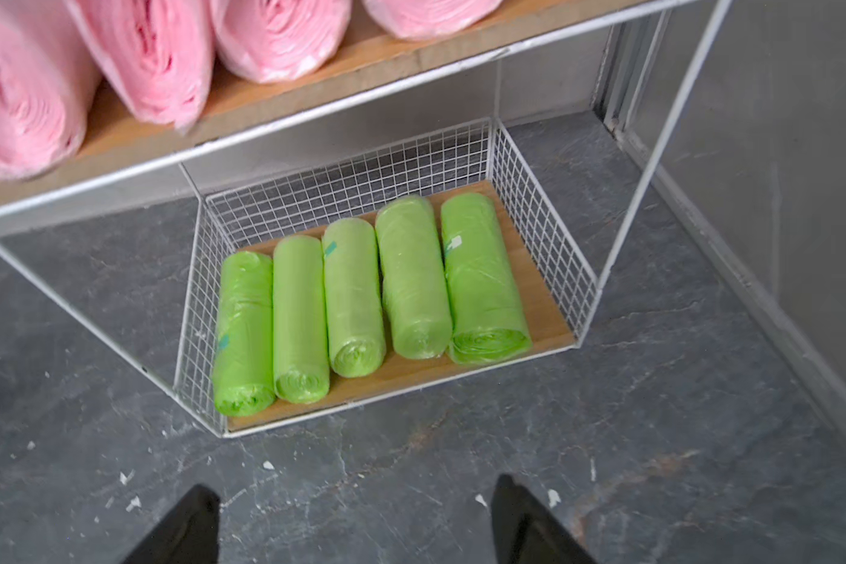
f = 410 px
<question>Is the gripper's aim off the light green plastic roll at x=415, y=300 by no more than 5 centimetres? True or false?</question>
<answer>False.</answer>
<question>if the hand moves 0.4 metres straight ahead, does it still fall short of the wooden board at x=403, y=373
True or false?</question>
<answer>False.</answer>
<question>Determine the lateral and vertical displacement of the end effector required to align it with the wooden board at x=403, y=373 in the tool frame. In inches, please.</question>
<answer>right: 1.2, then down: 5.2</answer>
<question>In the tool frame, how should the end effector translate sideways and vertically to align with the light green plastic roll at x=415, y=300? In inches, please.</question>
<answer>right: 1.4, then down: 2.8</answer>
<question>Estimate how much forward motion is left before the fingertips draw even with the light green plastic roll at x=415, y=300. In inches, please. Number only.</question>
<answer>8.1</answer>
